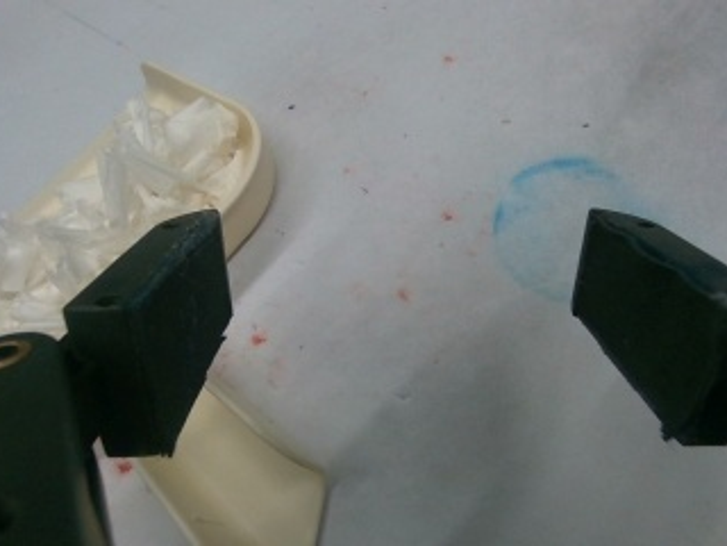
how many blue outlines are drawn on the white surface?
there is one blue outline.

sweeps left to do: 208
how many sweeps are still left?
there are 208 sweeps left to do.

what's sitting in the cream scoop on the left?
there's a pile of clear, whitish plastic-looking shreds in it.

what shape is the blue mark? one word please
circle

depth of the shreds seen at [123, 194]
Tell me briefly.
That's 15.2 cm.

